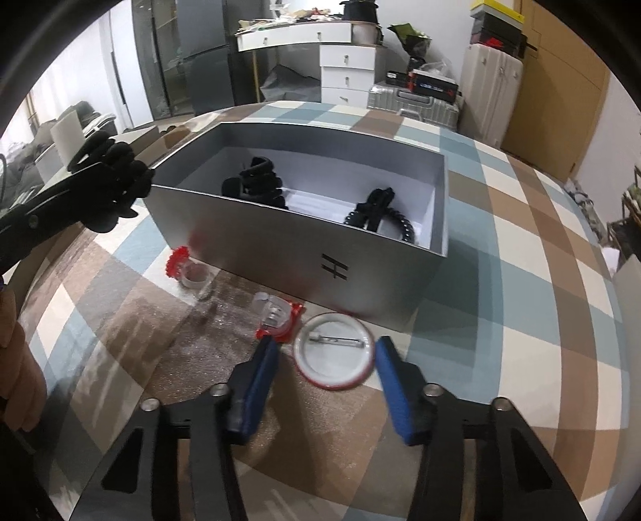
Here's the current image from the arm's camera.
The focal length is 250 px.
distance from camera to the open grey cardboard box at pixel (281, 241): 4.2 in
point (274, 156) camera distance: 7.1 in
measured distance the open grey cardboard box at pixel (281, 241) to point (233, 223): 1.0 in
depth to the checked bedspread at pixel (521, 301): 5.6 in
